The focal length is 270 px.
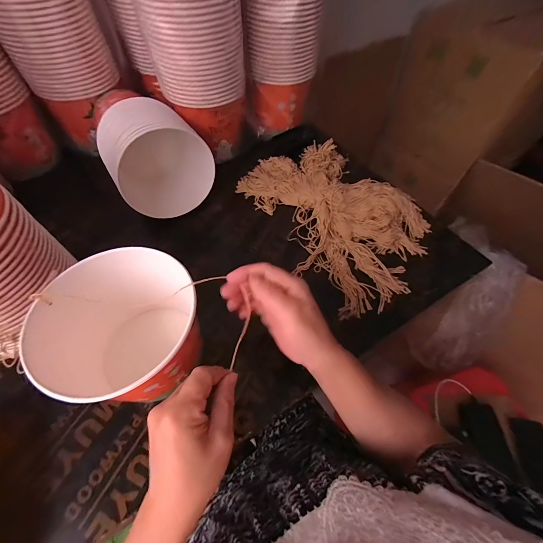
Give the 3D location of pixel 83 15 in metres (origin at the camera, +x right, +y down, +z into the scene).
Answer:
(-0.321, -0.437, 0.461)

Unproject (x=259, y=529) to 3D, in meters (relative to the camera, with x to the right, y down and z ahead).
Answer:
(-0.011, 0.246, 0.258)

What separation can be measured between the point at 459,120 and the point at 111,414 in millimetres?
1227

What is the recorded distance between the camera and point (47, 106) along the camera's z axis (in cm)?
55.4

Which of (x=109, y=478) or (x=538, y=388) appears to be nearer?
(x=109, y=478)

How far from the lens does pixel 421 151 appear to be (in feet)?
3.828

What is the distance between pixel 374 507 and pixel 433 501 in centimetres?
4.7

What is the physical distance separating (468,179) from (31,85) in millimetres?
1225

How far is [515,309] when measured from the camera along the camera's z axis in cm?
61.9

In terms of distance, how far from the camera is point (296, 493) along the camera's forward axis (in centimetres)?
27.9

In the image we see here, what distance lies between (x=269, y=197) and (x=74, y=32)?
1.393 ft

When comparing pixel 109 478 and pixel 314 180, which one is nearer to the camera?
pixel 109 478

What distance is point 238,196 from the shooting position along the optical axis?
1.867 feet

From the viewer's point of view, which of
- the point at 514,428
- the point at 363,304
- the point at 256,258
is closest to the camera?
the point at 363,304

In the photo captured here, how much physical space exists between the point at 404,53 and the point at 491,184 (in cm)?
65.0

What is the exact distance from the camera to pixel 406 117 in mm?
1164

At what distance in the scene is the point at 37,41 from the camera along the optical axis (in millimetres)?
432

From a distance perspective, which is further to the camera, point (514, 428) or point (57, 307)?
point (514, 428)

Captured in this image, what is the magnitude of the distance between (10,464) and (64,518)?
0.093 metres

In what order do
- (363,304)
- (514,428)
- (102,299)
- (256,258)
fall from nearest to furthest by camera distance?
(102,299)
(363,304)
(256,258)
(514,428)

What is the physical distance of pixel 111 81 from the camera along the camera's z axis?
1.782 feet

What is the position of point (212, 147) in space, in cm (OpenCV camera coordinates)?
(-12.6, -26.5, 57.7)

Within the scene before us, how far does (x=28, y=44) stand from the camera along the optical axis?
1.417ft
